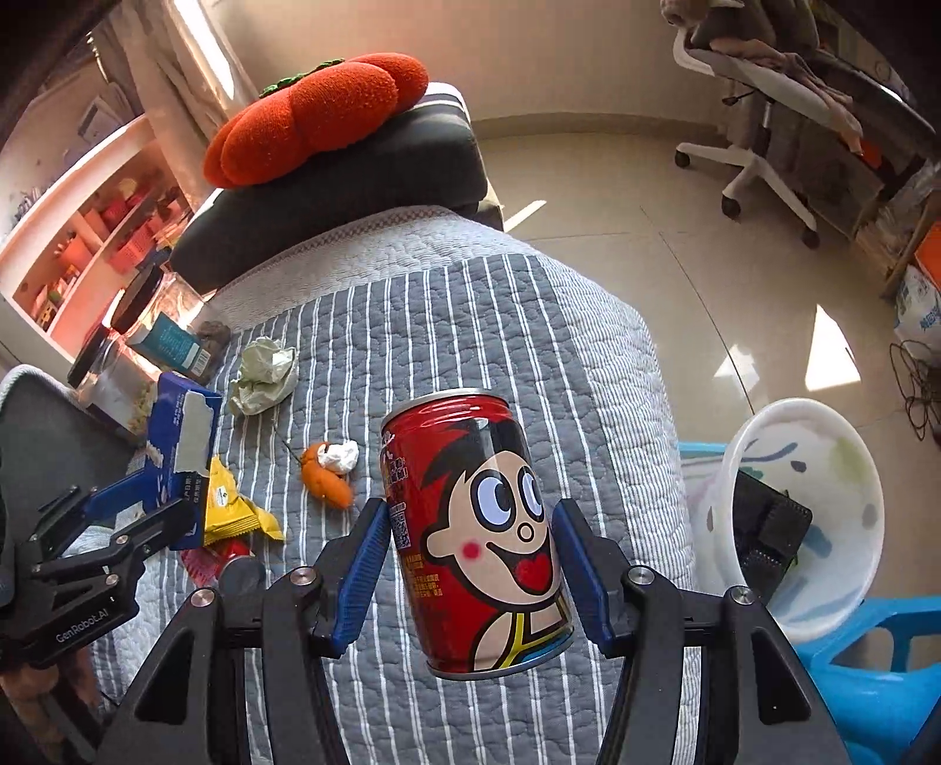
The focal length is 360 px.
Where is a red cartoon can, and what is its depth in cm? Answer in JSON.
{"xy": [480, 529], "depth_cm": 9.3}
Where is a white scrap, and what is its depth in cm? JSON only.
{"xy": [339, 456], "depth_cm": 27.1}
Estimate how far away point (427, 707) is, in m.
0.19
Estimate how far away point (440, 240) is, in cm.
38.5
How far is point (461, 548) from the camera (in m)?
0.09
